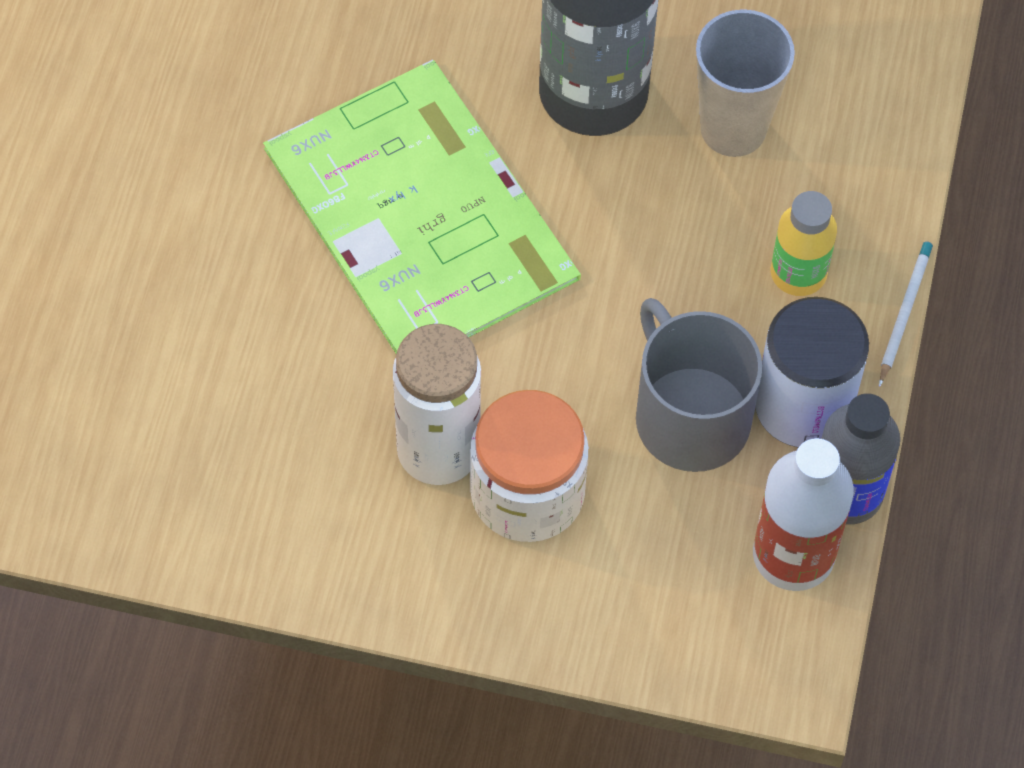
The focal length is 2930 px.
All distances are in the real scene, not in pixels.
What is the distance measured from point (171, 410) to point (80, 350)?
0.09 meters

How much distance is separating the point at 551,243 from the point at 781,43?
0.23m

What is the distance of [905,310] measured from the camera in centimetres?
224.3

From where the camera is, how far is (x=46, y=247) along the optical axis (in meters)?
2.27

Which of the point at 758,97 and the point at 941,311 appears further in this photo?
the point at 941,311

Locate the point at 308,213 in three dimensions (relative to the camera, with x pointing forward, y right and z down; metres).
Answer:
(2.274, -0.158, -0.132)

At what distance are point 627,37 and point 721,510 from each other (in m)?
0.36

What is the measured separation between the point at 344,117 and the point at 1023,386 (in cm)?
114.6

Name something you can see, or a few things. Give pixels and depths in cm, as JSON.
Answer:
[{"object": "can", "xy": [810, 367], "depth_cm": 210.6}, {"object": "mug", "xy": [696, 387], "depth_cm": 221.6}]

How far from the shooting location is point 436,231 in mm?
2268

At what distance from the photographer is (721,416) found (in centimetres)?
210.8

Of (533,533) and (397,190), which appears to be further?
(397,190)

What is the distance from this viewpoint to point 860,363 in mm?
2110

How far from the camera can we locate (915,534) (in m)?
3.12

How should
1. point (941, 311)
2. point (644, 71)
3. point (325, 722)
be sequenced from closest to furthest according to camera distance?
point (644, 71)
point (325, 722)
point (941, 311)

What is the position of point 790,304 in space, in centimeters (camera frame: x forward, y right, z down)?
(213.1, 20.3, -5.8)

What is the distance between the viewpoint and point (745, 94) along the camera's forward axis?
86.97 inches

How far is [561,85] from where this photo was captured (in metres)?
2.27
